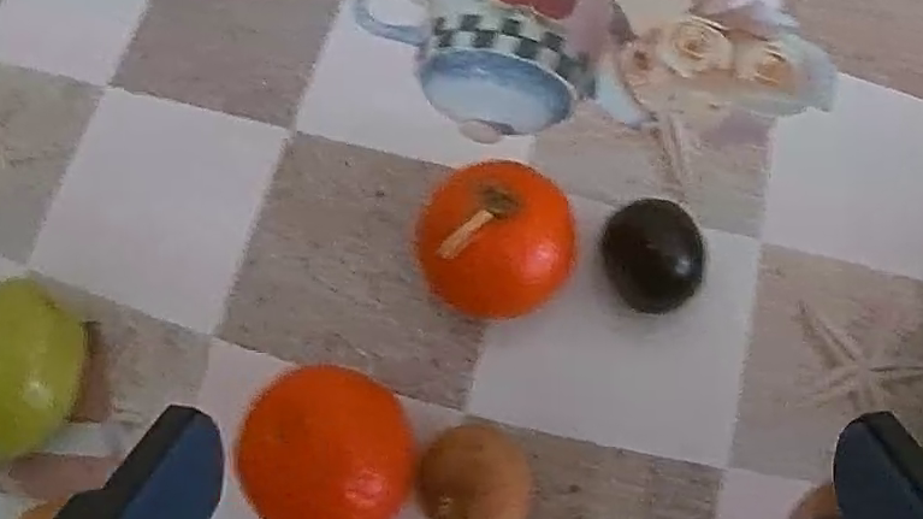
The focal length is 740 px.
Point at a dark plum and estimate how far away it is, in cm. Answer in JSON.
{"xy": [655, 253], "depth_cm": 16.9}
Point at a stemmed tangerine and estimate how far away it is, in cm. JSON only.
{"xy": [496, 240], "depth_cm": 15.9}
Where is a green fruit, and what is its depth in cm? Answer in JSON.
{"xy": [7, 371], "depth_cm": 13.9}
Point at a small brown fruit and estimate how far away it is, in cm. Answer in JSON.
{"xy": [473, 482], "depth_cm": 14.8}
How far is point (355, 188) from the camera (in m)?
0.196
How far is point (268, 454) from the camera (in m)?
0.140
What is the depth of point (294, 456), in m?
0.139
